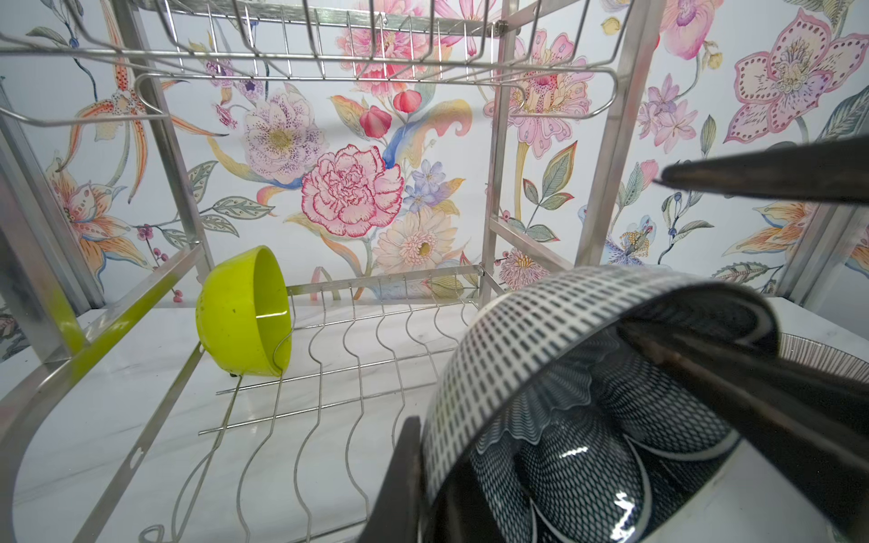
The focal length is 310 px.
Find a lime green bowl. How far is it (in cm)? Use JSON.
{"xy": [242, 304], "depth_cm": 23.1}
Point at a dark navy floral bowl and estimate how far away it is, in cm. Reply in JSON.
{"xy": [571, 445], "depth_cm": 12.8}
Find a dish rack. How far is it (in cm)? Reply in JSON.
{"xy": [70, 349], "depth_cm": 15.0}
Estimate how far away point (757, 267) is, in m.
0.54
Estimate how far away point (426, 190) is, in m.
0.48
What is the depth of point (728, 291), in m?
0.07
